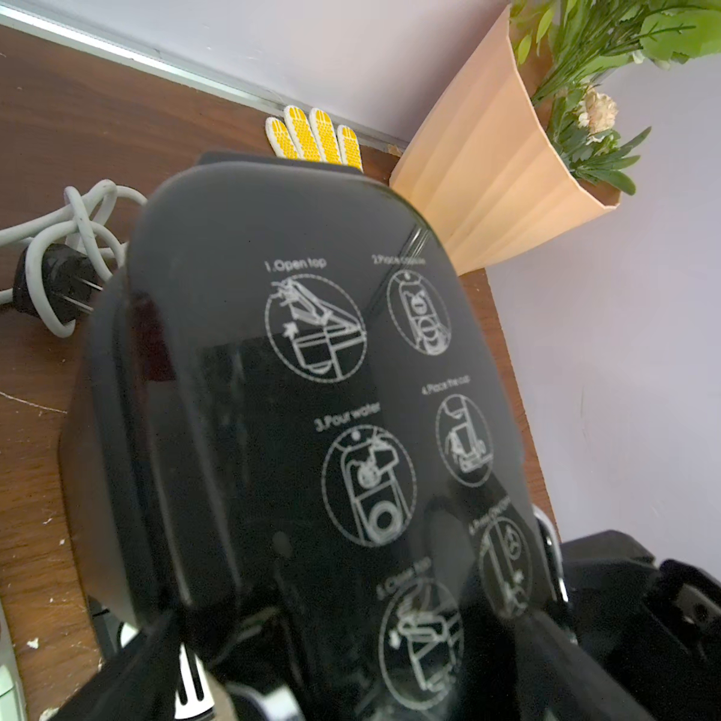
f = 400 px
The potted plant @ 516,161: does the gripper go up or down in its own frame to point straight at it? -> up
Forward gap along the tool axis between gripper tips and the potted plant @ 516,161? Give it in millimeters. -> 330
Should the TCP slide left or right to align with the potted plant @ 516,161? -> right
